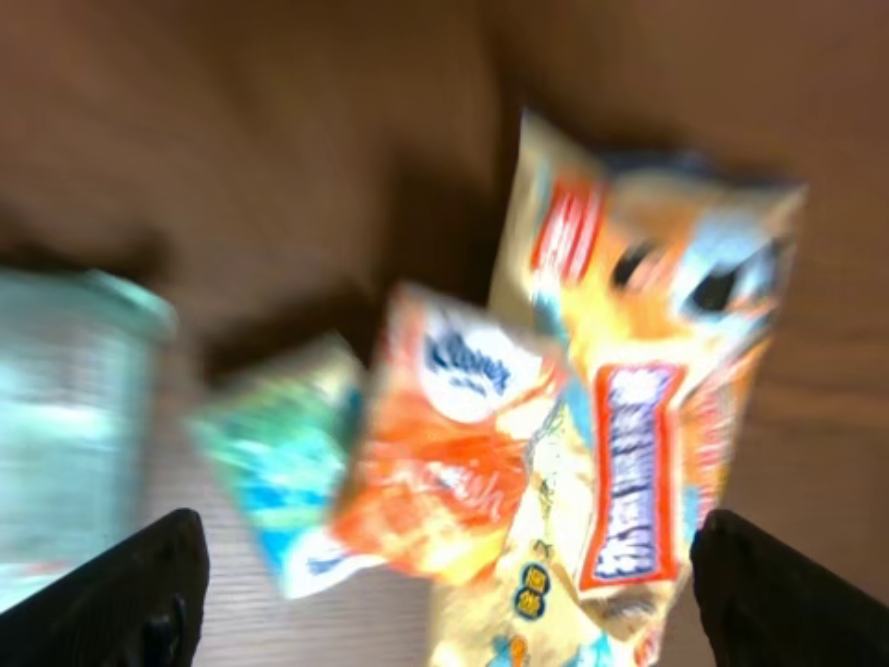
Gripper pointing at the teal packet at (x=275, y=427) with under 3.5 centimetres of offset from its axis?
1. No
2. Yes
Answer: 1. No
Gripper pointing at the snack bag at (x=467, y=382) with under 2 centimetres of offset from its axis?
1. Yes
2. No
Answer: 1. Yes
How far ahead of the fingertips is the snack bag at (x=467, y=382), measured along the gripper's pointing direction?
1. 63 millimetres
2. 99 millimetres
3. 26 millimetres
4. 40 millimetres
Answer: 1. 63 millimetres
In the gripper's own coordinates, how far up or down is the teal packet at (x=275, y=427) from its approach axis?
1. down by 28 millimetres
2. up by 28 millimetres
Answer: 1. down by 28 millimetres
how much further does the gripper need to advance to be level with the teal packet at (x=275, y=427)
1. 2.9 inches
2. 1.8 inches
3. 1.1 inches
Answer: 1. 2.9 inches
